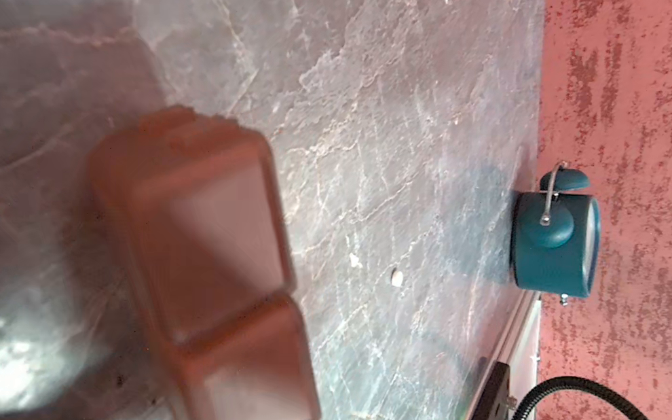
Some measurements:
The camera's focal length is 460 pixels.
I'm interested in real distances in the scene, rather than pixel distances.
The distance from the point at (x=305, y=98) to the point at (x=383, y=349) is 12.5 centimeters.
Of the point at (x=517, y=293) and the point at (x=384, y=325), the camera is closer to the point at (x=384, y=325).
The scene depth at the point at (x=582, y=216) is 42.0 centimeters.
